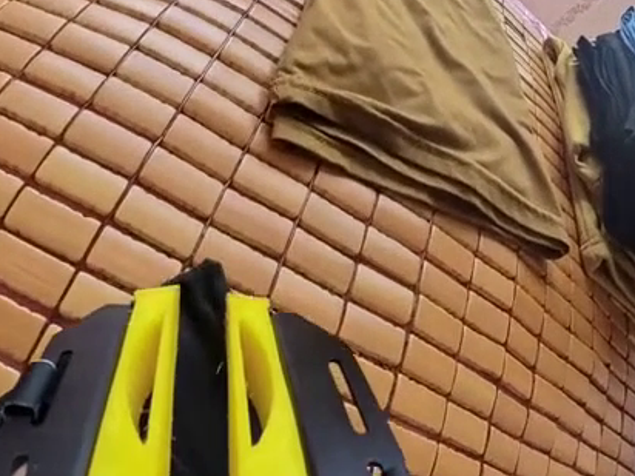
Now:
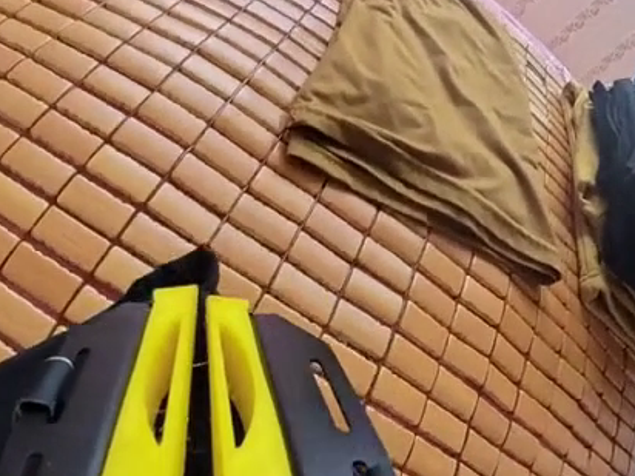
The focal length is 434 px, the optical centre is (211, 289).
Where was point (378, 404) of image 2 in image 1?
[399, 416]
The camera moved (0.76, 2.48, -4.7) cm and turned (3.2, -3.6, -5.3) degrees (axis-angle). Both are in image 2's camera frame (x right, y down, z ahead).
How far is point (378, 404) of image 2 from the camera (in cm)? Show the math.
Match in image 1: (399, 416)
Lens distortion: too large to triangulate
Depth ≈ 29.4 cm
